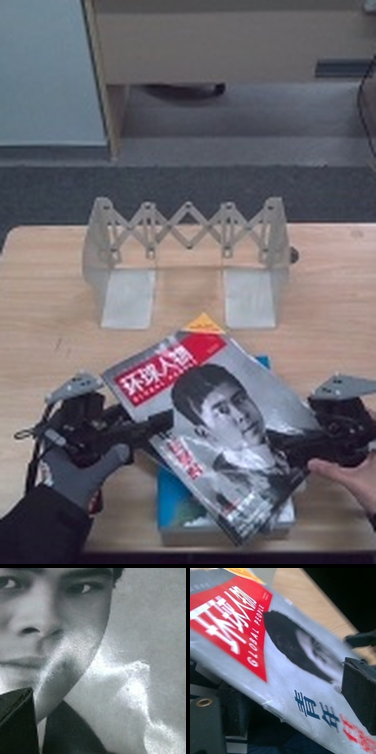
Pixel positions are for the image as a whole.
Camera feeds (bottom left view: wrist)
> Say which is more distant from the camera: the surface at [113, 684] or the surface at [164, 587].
I think the surface at [164, 587].
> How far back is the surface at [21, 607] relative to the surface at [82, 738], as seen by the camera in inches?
1.1 inches, approximately.
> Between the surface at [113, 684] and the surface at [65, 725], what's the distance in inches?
About 0.8 inches apart.
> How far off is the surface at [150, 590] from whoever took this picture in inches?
That's 4.9 inches.
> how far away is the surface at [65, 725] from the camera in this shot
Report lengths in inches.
The surface at [65, 725] sits about 3.7 inches away.
